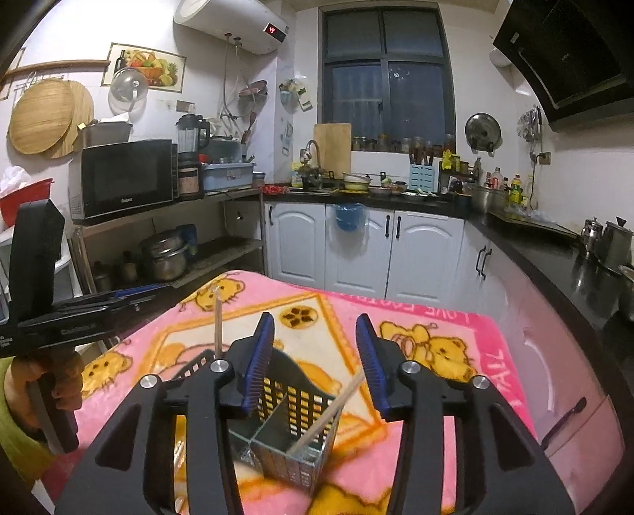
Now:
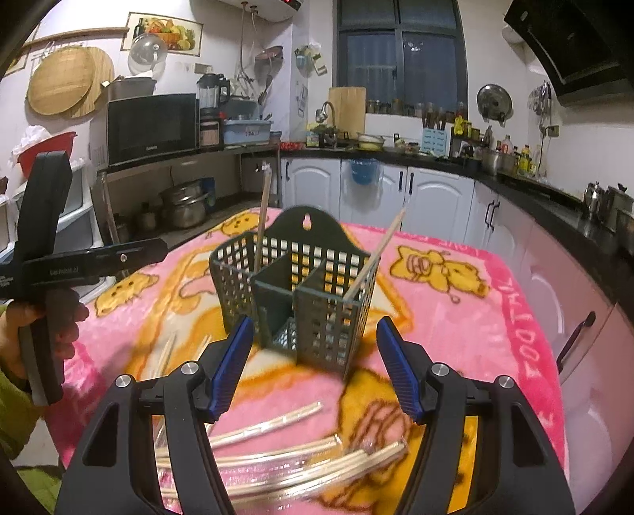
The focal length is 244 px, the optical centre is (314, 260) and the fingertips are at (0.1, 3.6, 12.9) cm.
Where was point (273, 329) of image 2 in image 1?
[240, 443]
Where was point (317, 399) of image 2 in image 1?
[285, 512]
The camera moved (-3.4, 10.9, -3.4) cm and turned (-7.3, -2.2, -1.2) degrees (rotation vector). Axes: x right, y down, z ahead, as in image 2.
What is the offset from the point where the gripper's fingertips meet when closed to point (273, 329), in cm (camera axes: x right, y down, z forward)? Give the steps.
Same point in image 1: (240, 443)
Lens distortion: too large to triangulate
Depth ≈ 27.3 cm
Right of the camera ≈ -4.8 cm
Down from the camera ≈ 8.0 cm
Offset = (right, down, depth) − fingertips = (-4.8, 8.0, 27.3) − (0.1, 3.6, 12.9) = (-4.9, 4.4, 14.4) cm
Would the fingertips close on that exact spot? no
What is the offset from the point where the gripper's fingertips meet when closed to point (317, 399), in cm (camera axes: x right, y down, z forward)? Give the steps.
Same point in image 1: (285, 512)
Lens distortion: too large to triangulate
Depth ≈ 22.3 cm
Right of the camera ≈ 0.3 cm
Down from the camera ≈ 14.4 cm
Offset = (right, down, depth) − fingertips = (0.3, 14.4, 22.3) − (0.1, 3.6, 12.9) = (0.2, 10.8, 9.4) cm
Would the fingertips close on that exact spot? no
